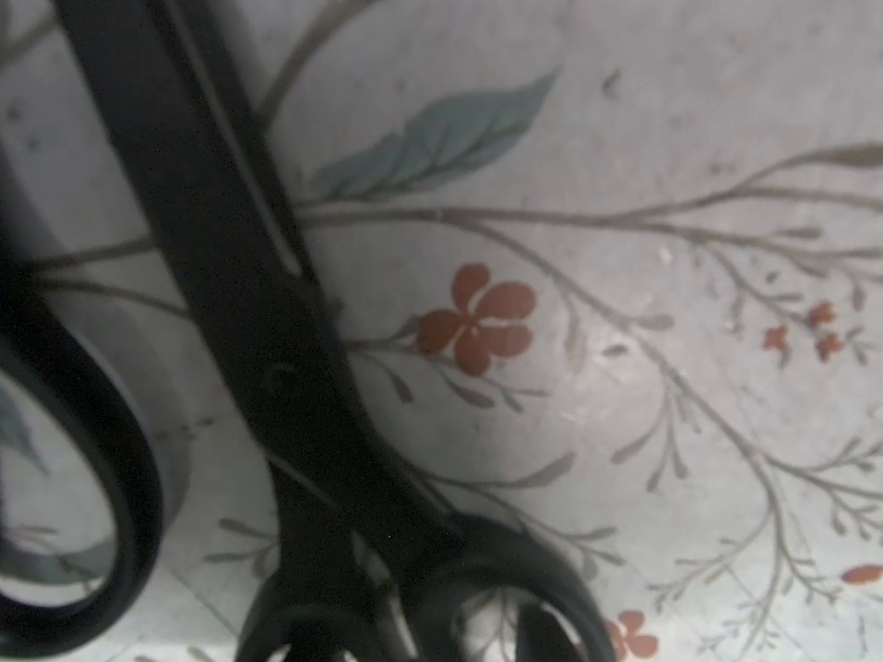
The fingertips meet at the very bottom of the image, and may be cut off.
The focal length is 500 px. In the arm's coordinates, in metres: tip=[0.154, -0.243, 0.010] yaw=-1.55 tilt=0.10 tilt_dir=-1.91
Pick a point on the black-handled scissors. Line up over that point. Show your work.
Black-handled scissors: pixel (135, 13)
Going straight down, the gripper lands at: (425, 637)
Error right in the image ≈ -0.027 m
Error up in the image ≈ 0.095 m
Image right, in the arm's axes = (cos(yaw), sin(yaw)) = (cos(-1.55), sin(-1.55)) = (0.021, -1.000)
Image up, in the arm's axes = (-sin(yaw), cos(yaw)) = (1.000, 0.021)
Move = error right * image right + error up * image up = -0.027 * (0.021, -1.000) + 0.095 * (1.000, 0.021) = (0.094, 0.029) m
New position = tip + move = (0.154, -0.243) + (0.094, 0.029) = (0.248, -0.214) m
Distance to move = sqrt(0.094^2 + 0.029^2) = 0.098 m
Lined up already (within 0.02 m)? 0.098 >= 0.02, so no
